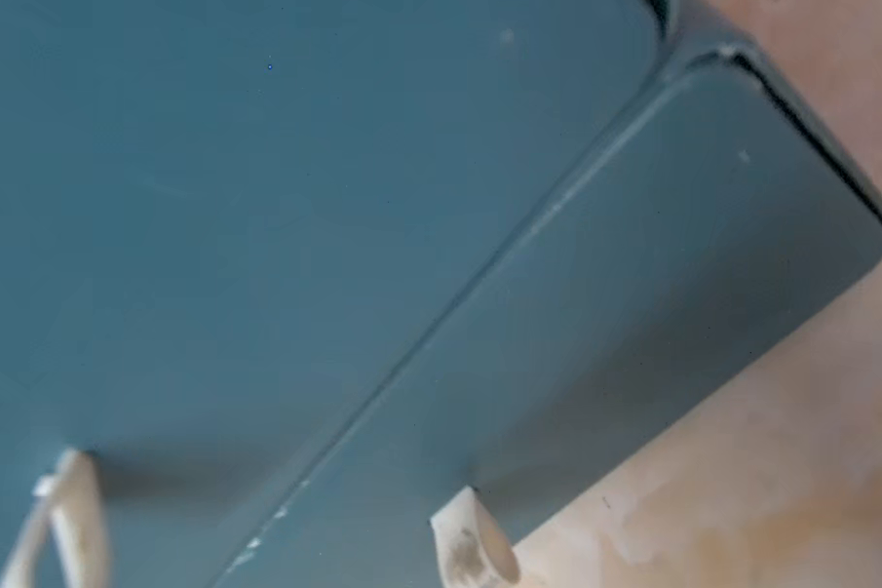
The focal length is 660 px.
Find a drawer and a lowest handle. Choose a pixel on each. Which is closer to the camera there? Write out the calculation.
Drawer: pixel (108, 184), depth ≈ 6.5 cm
Lowest handle: pixel (473, 552), depth ≈ 12.6 cm
Depths: 6.5 < 12.6
Answer: drawer
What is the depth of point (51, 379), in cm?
8.1
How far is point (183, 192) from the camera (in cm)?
6.7
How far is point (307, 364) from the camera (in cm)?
9.3
